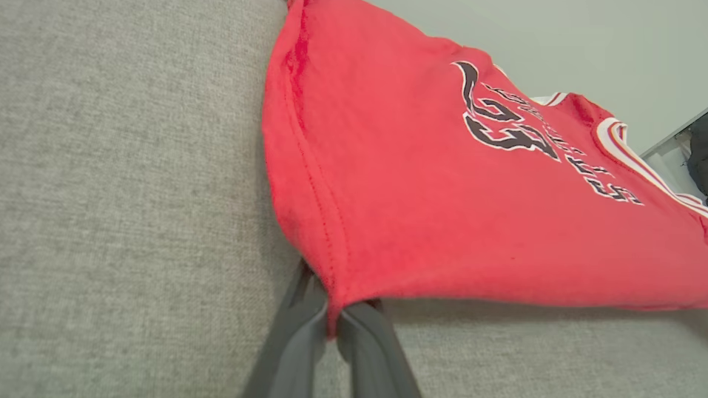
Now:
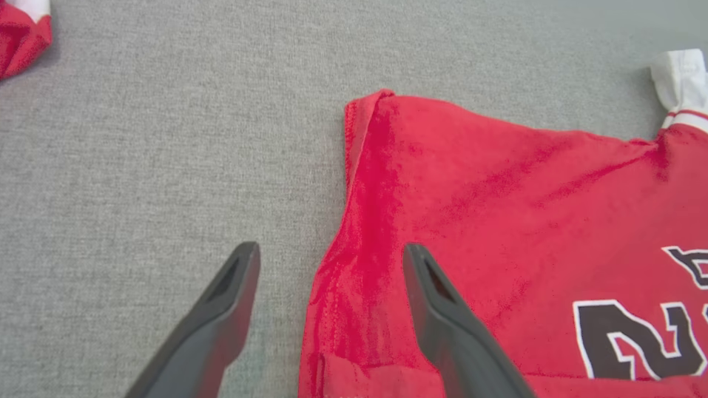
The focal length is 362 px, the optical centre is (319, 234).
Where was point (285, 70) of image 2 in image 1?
[208, 88]
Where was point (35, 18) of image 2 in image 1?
out of view
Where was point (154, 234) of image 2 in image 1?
out of view
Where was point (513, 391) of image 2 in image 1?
on the gripper
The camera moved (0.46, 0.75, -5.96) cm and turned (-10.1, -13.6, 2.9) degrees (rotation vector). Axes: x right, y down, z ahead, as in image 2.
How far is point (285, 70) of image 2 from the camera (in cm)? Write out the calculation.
In image 1: (208, 88)
Lens distortion: small
Corrected for the turn = (208, 88) rotated by (10.1, 13.6, -2.9) degrees = (283, 21)
Shift in y = 21 - 70 = -49 px
Pixels from centre = 21 - 234 = -213 px
Depth = (focal length * move down - pixels from centre * move ahead) / shift = (362 * 0.75 - (-213) * (-5.96)) / (-49) = (271.5 - 1269.48) / (-49) = -997.98 / (-49) = 20.4 cm
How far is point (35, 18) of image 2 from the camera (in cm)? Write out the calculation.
In image 1: out of view, so can't triangulate
Depth by eye ~ 17.1 cm
